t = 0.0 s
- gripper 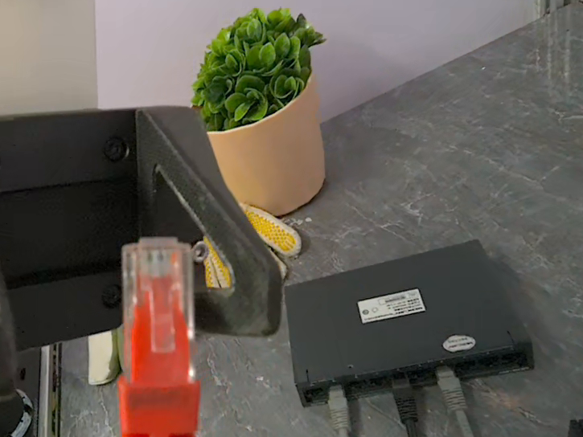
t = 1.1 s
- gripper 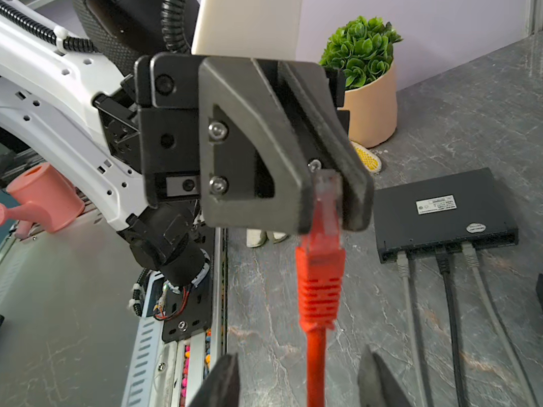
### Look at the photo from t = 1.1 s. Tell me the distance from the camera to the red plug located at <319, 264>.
It's about 9.8 cm away.

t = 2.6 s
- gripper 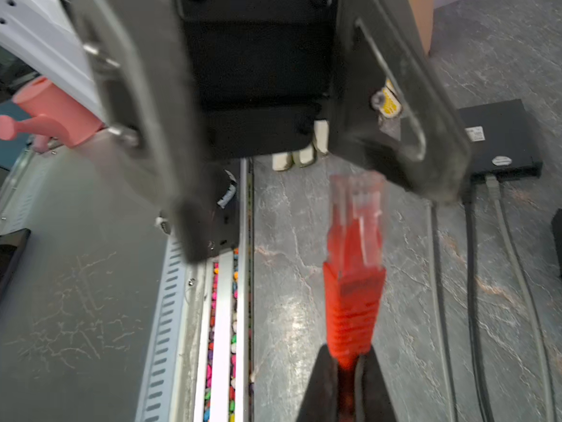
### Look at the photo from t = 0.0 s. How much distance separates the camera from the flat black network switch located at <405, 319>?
44.8 cm.

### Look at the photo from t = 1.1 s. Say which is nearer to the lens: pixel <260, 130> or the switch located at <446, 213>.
Closer: pixel <260, 130>

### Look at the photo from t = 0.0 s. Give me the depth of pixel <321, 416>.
Around 42.7 cm.

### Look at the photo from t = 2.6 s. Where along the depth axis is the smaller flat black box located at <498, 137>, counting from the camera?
About 34.7 cm.

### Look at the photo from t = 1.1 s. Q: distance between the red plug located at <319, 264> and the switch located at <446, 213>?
38.2 cm

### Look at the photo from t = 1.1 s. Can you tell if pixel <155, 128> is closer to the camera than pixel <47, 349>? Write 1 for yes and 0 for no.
1

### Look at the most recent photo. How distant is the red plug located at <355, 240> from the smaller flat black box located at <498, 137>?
My estimate is 38.2 cm.

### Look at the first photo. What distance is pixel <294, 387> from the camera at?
Around 42.6 cm.

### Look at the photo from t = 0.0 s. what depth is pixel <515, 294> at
Roughly 47.5 cm from the viewpoint.

